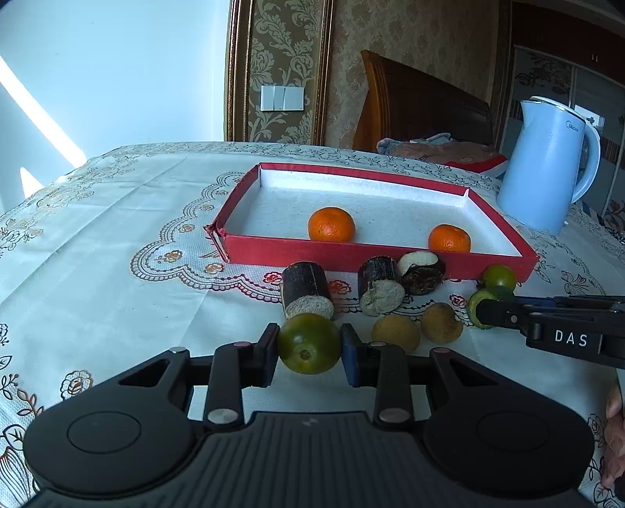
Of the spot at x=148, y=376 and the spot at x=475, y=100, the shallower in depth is the spot at x=148, y=376.
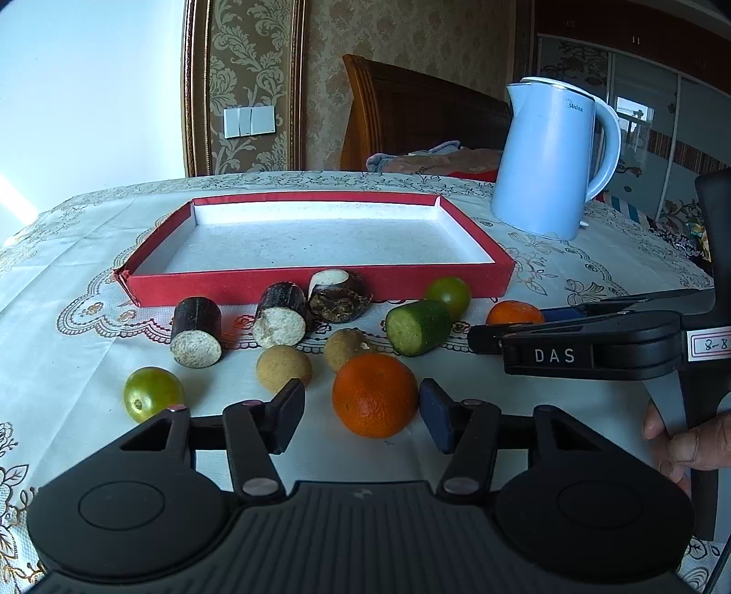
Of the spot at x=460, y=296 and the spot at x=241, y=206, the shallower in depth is the spot at x=460, y=296.
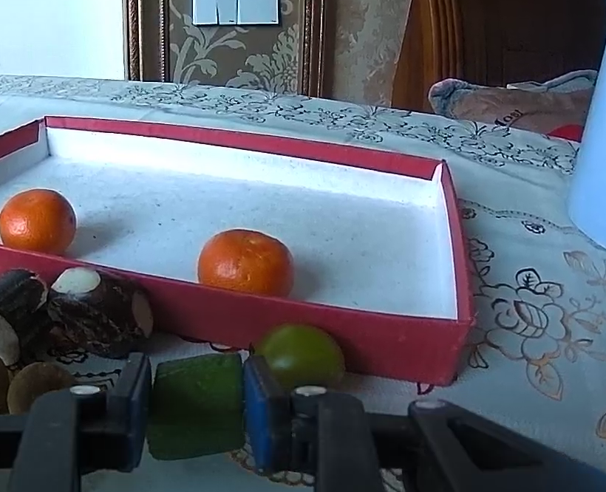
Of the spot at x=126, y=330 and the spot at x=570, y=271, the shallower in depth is the spot at x=126, y=330.
